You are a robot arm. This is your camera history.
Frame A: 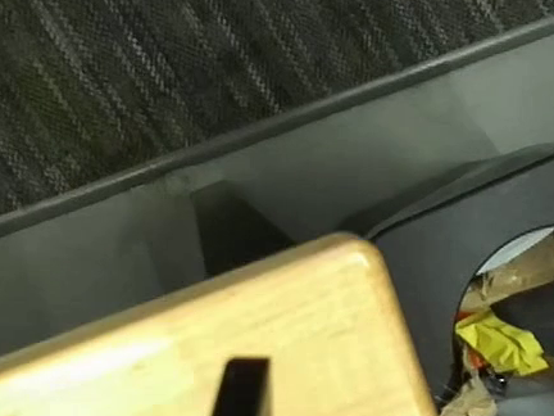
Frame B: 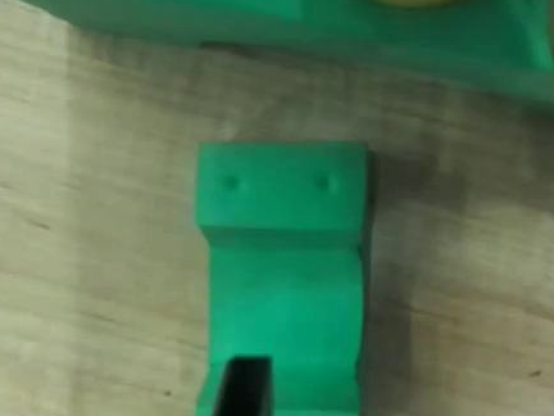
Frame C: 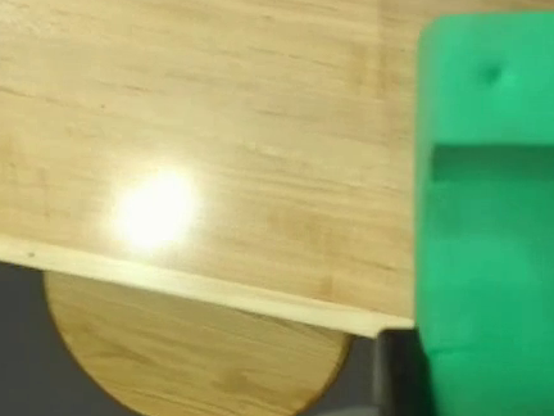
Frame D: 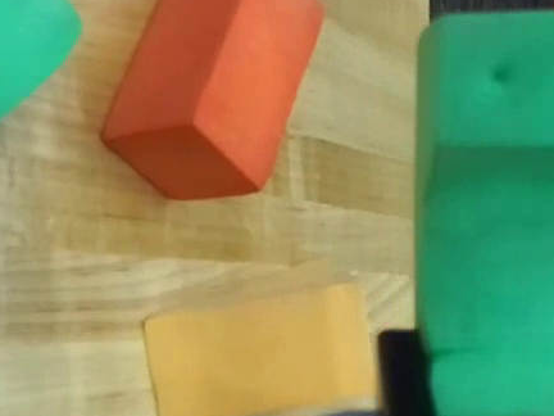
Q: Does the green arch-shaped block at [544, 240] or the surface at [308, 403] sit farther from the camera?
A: surface at [308, 403]
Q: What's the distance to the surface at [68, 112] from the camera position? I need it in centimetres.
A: 27.7
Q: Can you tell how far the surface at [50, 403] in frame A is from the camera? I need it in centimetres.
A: 29.2
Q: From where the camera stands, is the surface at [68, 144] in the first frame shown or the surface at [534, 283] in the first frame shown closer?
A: surface at [534, 283] in the first frame shown
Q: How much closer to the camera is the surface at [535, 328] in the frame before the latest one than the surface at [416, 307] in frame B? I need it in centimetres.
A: 8.7
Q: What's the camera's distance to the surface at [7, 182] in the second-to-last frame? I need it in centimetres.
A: 59.5
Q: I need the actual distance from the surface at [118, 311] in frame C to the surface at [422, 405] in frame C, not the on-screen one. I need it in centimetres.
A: 87.7
